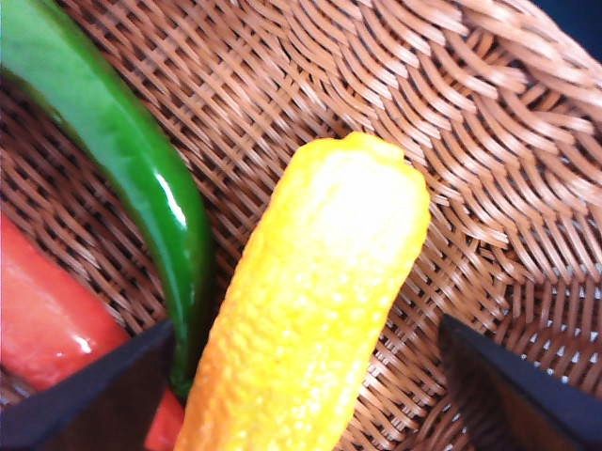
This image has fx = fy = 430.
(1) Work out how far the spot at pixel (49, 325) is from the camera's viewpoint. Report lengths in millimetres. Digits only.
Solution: 129
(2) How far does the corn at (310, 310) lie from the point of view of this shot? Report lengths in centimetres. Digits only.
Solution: 10.8
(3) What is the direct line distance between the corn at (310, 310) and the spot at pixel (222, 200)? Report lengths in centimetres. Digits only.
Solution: 6.8
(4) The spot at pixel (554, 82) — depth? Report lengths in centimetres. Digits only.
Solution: 11.0
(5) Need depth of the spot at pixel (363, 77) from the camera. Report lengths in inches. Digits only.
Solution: 5.6
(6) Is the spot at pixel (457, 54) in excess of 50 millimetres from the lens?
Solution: Yep
